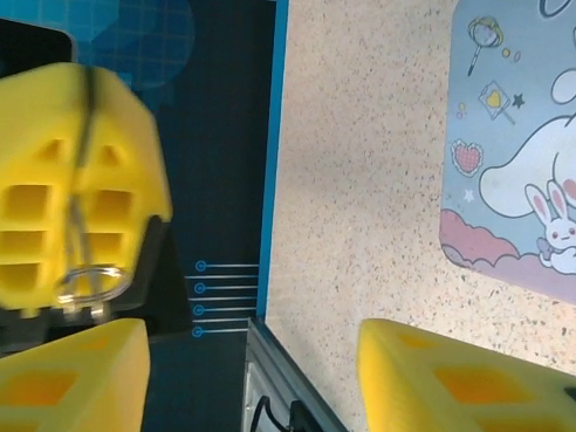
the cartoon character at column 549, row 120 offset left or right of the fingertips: Right 11.0 cm.
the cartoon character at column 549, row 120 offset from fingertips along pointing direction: 9.0 cm.
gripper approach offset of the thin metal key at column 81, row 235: 2.5 cm.
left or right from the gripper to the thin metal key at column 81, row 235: Left.
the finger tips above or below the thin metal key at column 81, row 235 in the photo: Below.
